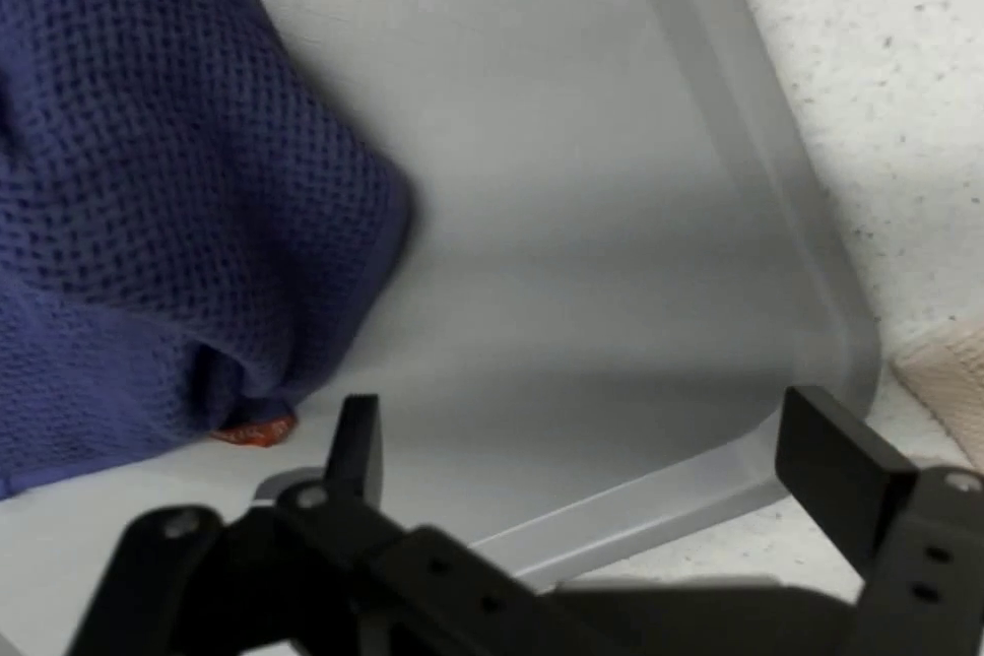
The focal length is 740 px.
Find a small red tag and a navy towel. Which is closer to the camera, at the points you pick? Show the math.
Small red tag: pixel (252, 435), depth ≈ 28.4 cm
Navy towel: pixel (97, 221), depth ≈ 17.5 cm
Comparison: 17.5 < 28.4
Closer to the camera: navy towel
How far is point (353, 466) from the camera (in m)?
0.126
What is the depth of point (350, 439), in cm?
13.7
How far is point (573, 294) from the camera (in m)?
0.252
